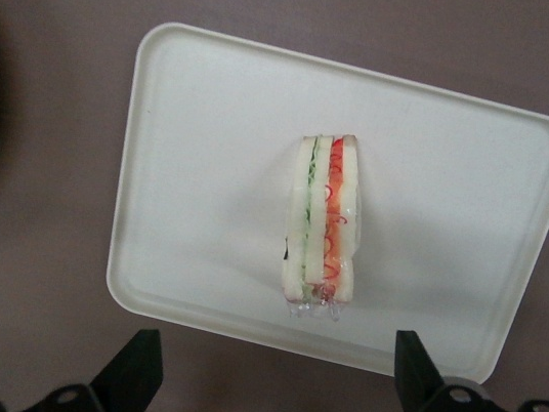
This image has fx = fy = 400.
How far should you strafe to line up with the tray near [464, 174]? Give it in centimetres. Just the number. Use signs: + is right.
14.6

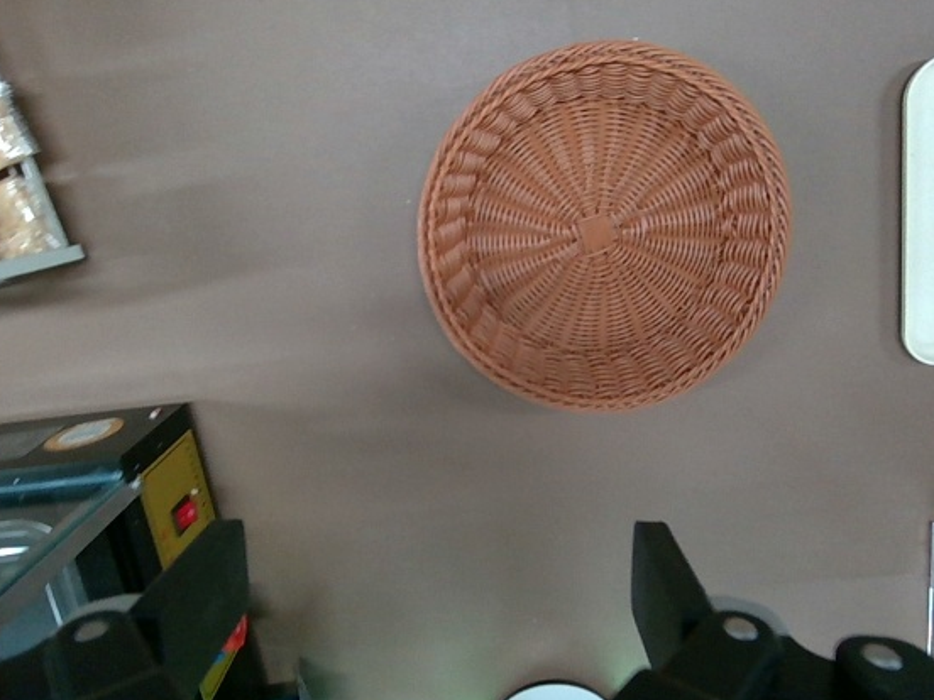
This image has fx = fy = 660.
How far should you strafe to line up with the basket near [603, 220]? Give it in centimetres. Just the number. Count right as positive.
10.7

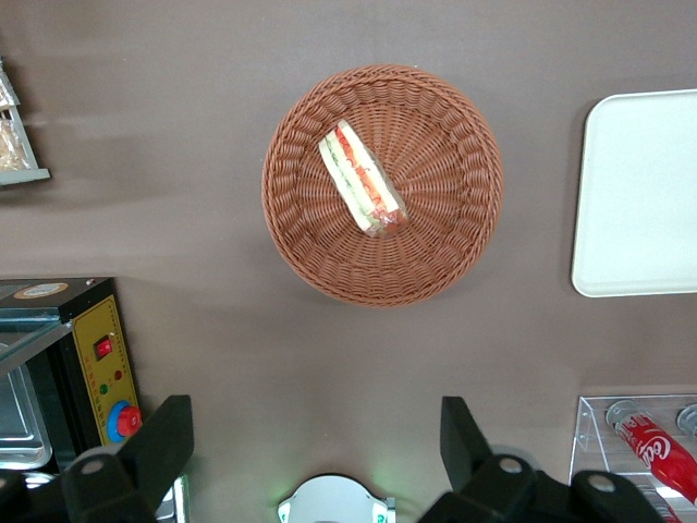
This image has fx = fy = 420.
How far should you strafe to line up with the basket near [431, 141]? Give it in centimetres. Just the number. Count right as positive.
11.5

